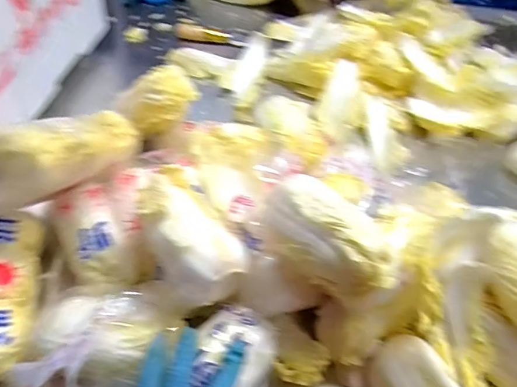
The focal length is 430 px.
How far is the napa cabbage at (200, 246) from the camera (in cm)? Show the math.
Edge pixels: (143, 187), (230, 295)
Actual size ≈ 13.7 cm
Size in pixels = √((230 - 143)² + (295 - 187)²) = 139 px
Distance from the camera = focal length · actual size / size in pixels = 430 · 13.7 / 139 = 42.4 cm
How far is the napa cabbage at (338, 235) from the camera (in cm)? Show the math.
Edge pixels: (270, 194), (391, 287)
Actual size ≈ 13.1 cm
Size in pixels = √((391 - 270)² + (287 - 194)²) = 153 px
Distance from the camera = focal length · actual size / size in pixels = 430 · 13.1 / 153 = 36.8 cm
